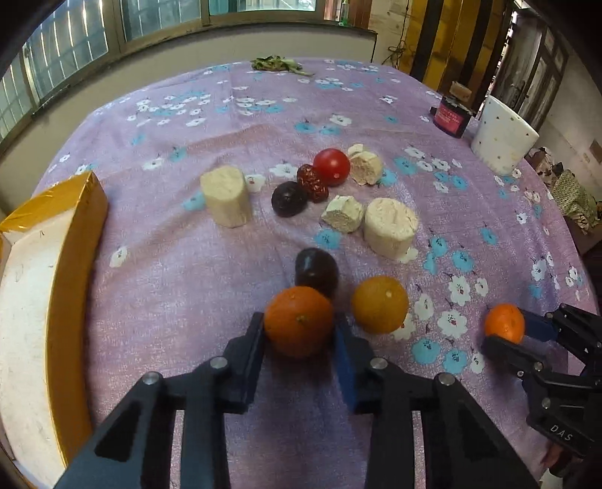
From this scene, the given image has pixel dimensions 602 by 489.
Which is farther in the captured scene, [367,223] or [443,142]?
[443,142]

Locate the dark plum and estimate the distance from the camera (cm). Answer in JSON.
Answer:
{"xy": [316, 271], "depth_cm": 12.3}

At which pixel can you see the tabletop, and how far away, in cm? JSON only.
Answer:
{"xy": [181, 271], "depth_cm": 13.8}

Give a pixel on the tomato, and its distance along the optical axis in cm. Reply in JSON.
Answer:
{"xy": [332, 166], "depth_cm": 16.2}

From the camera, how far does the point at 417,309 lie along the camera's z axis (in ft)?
0.43

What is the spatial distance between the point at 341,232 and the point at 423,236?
0.07 m

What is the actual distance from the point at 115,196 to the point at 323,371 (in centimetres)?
23.8

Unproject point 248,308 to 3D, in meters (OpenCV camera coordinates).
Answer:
(-0.028, 0.029, 0.130)

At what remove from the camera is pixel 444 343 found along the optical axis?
12.1 centimetres

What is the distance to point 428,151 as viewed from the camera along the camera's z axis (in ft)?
0.76

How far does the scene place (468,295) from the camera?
140 millimetres

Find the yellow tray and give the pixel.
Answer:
(81,241)

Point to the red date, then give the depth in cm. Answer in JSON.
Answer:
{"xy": [311, 183], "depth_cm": 15.9}

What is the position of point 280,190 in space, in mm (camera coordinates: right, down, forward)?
(-11, -47, 152)

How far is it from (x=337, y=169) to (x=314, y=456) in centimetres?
18.8

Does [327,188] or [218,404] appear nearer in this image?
[218,404]

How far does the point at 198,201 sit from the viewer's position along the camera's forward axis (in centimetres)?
16.0

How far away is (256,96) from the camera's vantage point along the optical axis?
0.917 ft

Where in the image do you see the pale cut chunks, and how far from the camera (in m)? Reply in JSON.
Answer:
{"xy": [390, 228], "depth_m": 0.133}

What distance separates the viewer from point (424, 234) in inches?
6.34

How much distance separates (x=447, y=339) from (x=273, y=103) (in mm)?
328

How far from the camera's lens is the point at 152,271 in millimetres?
137

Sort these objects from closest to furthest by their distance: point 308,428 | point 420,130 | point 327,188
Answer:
point 308,428 → point 327,188 → point 420,130
